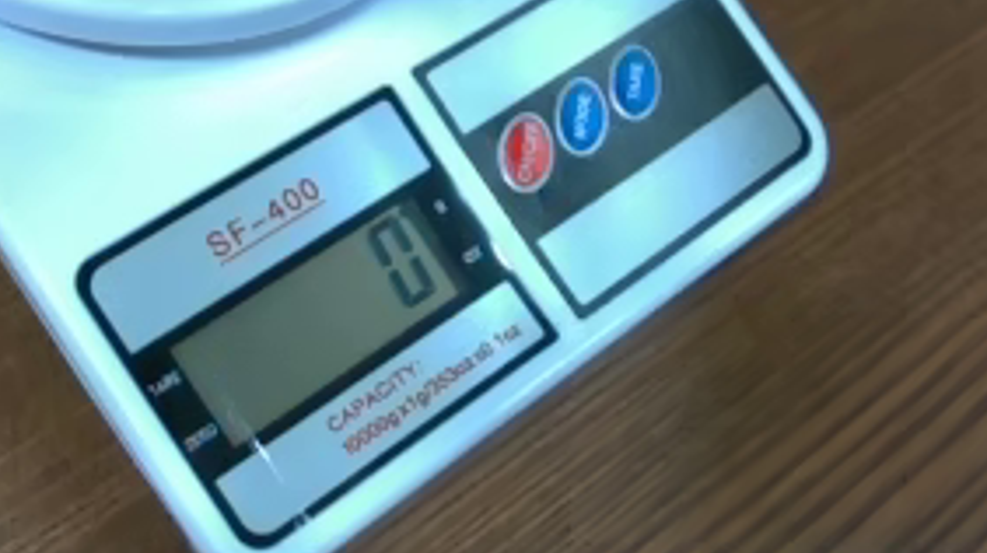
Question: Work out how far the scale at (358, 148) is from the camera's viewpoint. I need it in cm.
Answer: about 20.5 cm

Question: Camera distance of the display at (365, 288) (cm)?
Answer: about 20.0 cm

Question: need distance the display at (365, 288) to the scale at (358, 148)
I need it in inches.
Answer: about 1.0 in

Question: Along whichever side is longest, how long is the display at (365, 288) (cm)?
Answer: about 4.9 cm

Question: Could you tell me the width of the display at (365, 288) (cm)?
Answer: about 1.9 cm

